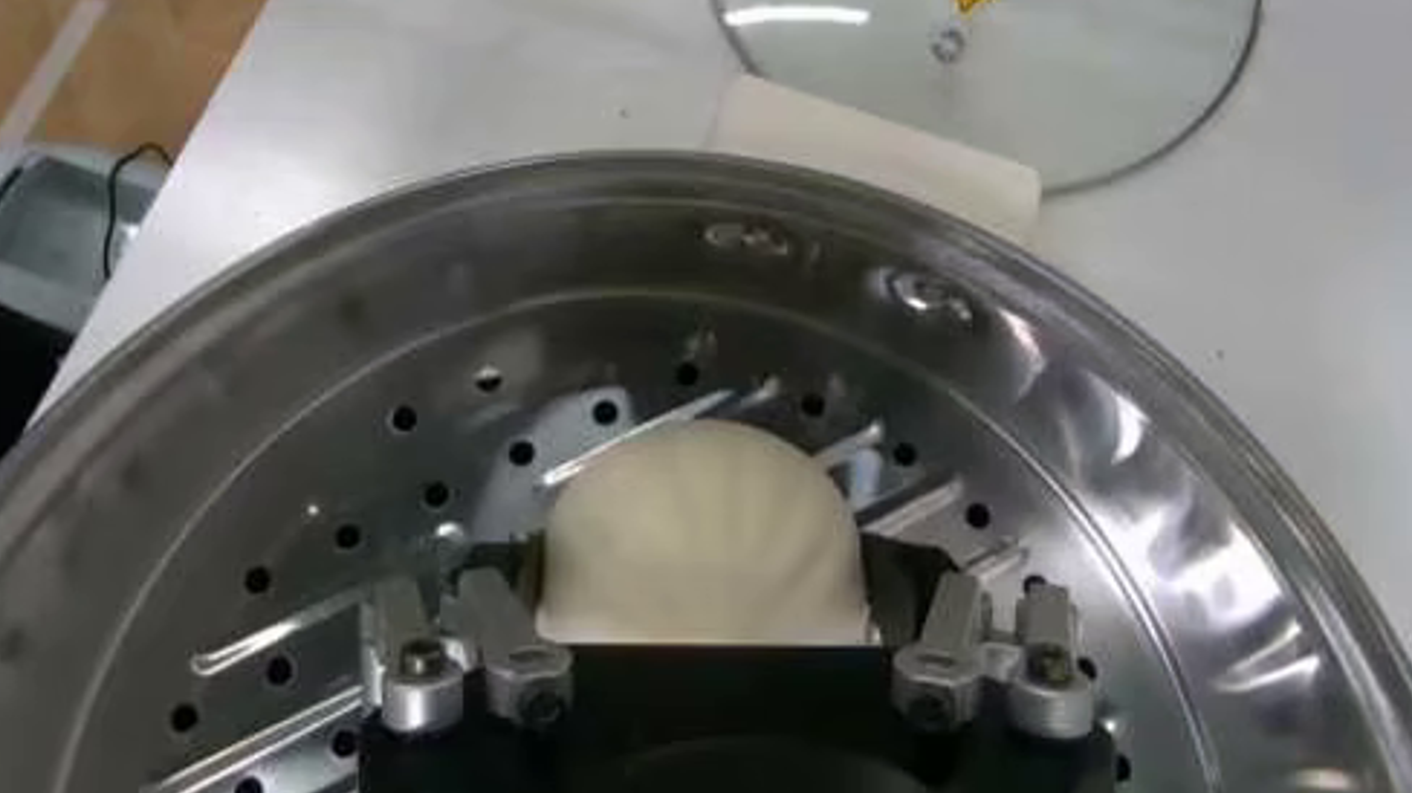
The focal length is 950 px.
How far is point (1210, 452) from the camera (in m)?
0.18
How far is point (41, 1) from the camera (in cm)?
133.3
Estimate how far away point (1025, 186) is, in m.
0.22
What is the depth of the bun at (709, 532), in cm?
24.4
